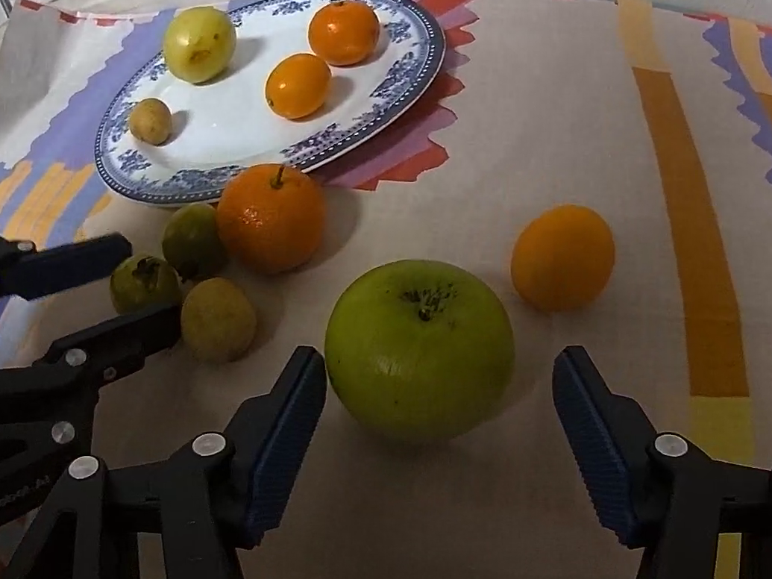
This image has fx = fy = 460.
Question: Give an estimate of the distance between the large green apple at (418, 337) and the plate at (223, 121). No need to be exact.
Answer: 19 cm

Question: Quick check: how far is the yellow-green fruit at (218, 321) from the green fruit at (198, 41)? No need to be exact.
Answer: 18 cm

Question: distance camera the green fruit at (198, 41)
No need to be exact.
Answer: 23 cm

